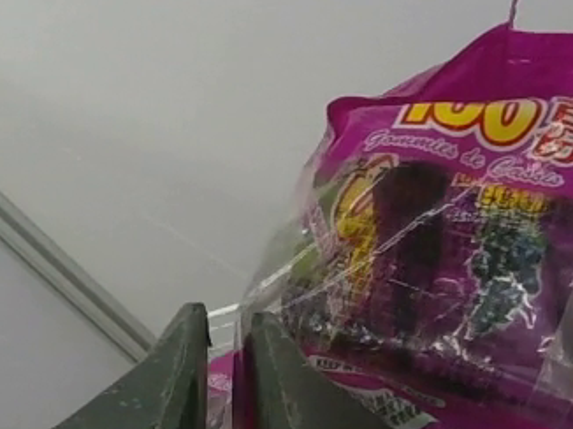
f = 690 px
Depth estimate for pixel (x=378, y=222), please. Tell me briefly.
Roughly 162mm.

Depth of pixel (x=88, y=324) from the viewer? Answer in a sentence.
It's 729mm away.

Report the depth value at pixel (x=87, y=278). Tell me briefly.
About 714mm from the camera.

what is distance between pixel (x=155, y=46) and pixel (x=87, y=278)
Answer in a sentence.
It comes to 325mm.

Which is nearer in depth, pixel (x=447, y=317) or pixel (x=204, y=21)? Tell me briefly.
Going with pixel (x=447, y=317).

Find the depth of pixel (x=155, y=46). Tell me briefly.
475mm, roughly.

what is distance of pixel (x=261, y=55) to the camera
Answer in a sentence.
I'd estimate 446mm.

